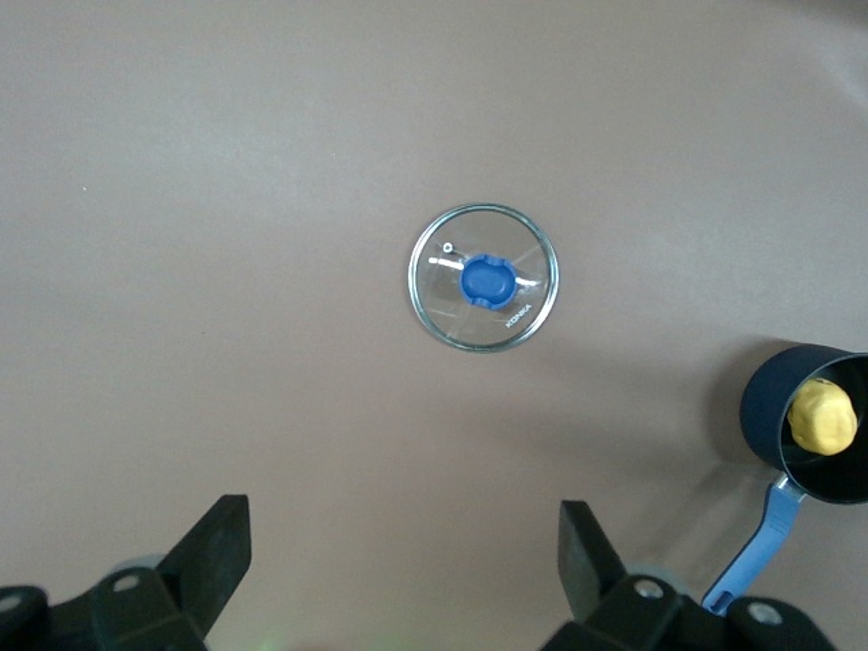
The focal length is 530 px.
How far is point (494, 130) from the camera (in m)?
0.590
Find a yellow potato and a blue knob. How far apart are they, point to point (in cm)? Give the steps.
Yellow potato: at (821, 414), depth ≈ 56.6 cm
Blue knob: at (486, 281), depth ≈ 56.0 cm
Gap across the image ≈ 39.2 cm
Depth gap = 56.6 - 56.0 = 0.6 cm
Straight-line distance = √(gap across the image² + depth gap²) = √(39.2² + 0.6²) = 39.2 cm
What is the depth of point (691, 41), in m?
0.579
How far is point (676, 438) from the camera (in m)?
0.649
